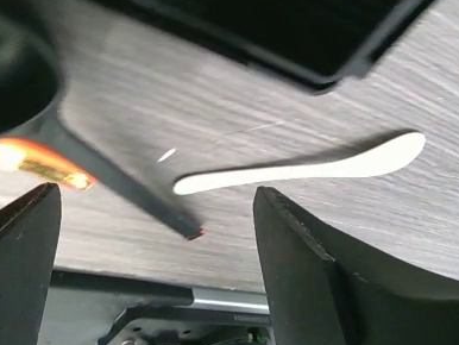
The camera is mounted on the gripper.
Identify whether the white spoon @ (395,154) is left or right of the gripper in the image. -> Right.
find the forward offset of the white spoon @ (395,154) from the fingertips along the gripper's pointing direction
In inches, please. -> 2.6 inches.
